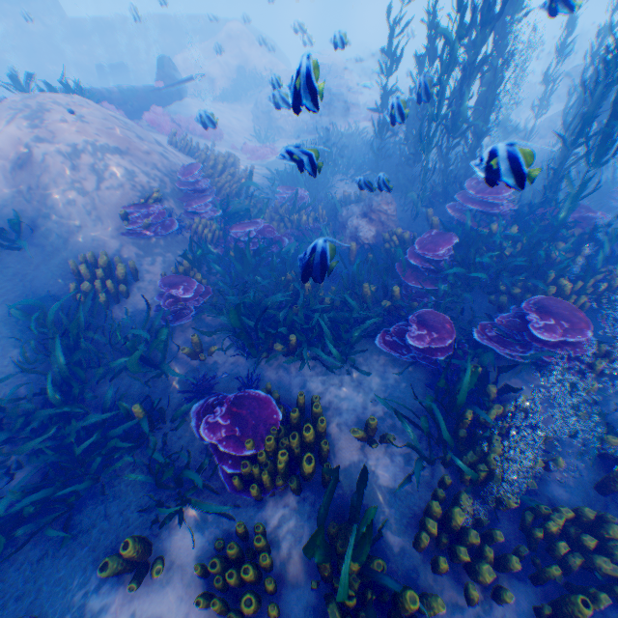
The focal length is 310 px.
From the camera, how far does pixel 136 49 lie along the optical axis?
2539cm

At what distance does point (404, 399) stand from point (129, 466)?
14.5 ft

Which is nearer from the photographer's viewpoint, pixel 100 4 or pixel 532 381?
pixel 532 381

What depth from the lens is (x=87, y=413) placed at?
4.84 m

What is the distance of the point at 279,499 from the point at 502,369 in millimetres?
3840

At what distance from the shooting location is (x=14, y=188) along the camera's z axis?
271 inches

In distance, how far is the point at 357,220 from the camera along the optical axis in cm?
881

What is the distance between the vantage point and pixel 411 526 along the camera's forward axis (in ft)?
13.0

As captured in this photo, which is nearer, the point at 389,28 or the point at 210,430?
the point at 210,430

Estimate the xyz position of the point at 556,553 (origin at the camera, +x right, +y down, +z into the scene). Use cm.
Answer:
(277, 274, 345)

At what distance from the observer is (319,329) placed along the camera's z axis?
6062 mm

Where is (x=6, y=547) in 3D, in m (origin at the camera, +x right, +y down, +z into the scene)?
(-3.78, 2.98, 3.86)

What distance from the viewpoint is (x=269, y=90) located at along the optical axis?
70.2 feet

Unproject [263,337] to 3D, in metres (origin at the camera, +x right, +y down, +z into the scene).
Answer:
(-0.86, 0.53, 5.78)

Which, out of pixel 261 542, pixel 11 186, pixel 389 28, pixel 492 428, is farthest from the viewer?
pixel 389 28

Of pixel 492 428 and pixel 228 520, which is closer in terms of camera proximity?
pixel 228 520

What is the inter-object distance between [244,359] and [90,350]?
2771mm

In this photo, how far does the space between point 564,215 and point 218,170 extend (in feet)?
31.2

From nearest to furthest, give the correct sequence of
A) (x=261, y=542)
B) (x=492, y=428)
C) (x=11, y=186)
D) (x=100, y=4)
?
(x=261, y=542) → (x=492, y=428) → (x=11, y=186) → (x=100, y=4)

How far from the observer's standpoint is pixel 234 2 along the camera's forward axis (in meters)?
78.5

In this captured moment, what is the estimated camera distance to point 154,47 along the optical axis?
25.9m

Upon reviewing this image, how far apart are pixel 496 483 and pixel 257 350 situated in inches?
168

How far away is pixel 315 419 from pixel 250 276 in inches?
178
